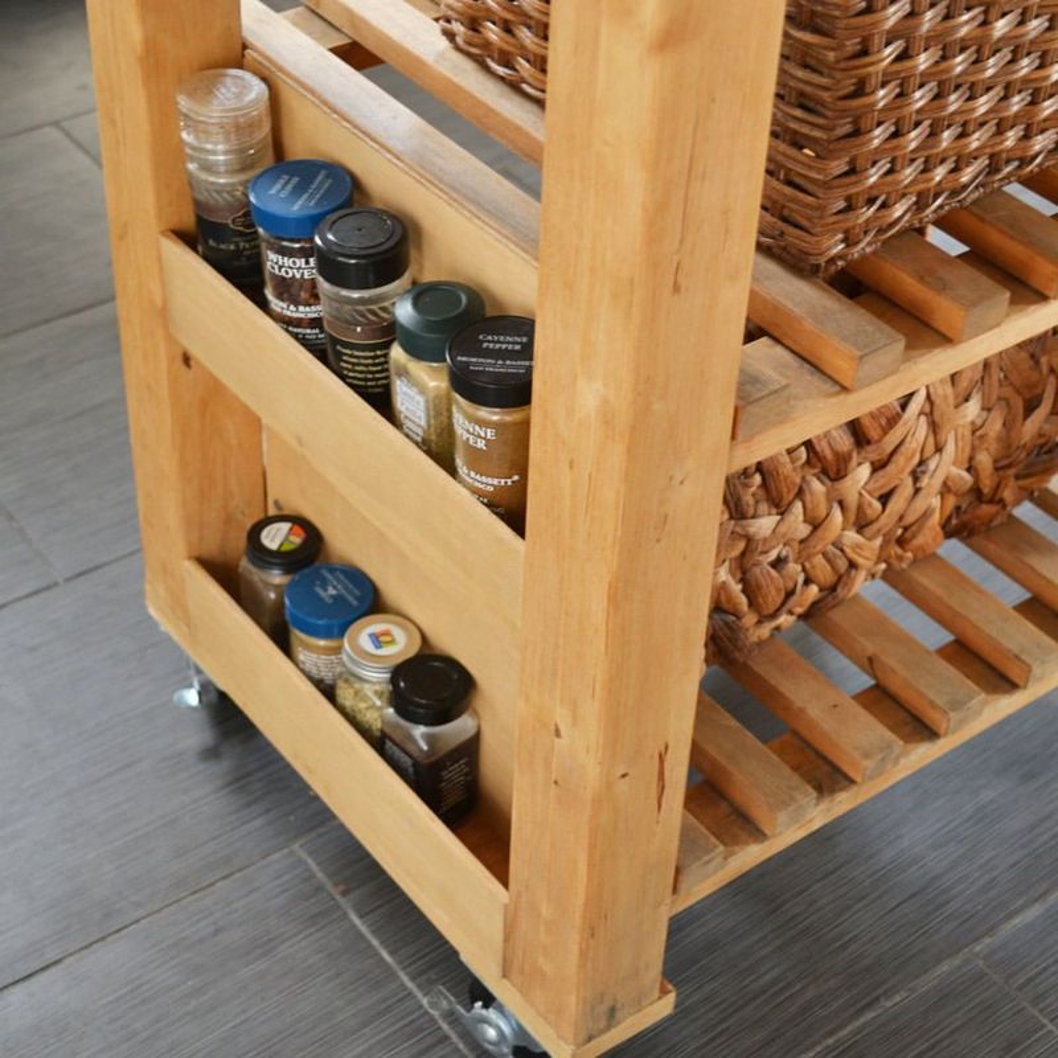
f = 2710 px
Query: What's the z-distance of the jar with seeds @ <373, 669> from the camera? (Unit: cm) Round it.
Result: Around 149 cm
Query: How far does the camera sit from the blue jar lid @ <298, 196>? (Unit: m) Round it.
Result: Around 1.38 m
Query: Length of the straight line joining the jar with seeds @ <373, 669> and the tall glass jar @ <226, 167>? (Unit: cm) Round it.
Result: Around 29 cm
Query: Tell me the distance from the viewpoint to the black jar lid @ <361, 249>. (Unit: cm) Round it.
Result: Around 133 cm
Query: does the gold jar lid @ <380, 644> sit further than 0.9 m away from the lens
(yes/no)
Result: Yes
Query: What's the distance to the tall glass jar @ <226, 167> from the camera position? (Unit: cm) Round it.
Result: Around 142 cm
